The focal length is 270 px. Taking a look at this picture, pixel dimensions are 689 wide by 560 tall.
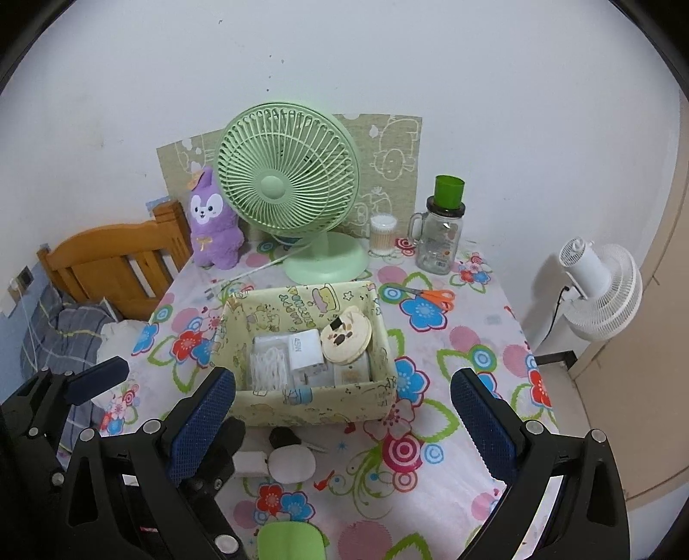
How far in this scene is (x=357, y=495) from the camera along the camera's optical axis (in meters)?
0.234

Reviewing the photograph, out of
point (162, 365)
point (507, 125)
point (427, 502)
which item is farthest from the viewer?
point (507, 125)

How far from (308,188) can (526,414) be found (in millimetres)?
429

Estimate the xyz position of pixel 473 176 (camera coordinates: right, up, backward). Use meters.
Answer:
(0.291, 0.265, -0.498)

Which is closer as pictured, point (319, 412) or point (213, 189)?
point (319, 412)

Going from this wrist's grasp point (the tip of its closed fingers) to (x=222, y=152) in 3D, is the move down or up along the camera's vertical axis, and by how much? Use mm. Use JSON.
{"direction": "up", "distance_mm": 238}

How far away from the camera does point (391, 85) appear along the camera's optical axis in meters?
0.380

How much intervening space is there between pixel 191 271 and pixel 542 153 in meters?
0.880

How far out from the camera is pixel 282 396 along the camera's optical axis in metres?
0.230

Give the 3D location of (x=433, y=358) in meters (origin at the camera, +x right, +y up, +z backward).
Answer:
(0.133, -0.093, -0.365)

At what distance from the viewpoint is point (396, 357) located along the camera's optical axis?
37.1cm

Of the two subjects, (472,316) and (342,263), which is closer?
(472,316)

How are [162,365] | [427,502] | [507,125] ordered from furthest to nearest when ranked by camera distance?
[507,125]
[162,365]
[427,502]

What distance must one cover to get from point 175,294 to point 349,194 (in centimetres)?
42.3

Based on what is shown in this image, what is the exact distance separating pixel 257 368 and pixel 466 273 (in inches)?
16.90

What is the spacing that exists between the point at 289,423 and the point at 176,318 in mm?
321

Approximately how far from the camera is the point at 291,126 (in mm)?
267

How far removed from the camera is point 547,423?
10.24 inches

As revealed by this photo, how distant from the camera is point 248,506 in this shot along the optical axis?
219 mm

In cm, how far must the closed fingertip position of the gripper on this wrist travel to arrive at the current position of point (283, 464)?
20.7

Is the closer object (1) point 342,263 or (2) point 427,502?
(2) point 427,502

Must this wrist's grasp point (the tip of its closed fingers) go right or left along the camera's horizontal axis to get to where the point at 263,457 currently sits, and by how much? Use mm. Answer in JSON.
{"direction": "left", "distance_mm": 88}

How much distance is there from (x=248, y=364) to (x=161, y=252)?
0.543 m

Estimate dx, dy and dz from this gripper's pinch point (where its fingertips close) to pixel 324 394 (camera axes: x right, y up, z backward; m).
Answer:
(-0.018, -0.056, -0.104)

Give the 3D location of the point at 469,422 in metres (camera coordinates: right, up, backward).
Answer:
(0.050, -0.051, -0.088)

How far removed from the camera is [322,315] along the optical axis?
0.370m

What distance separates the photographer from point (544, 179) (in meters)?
0.469
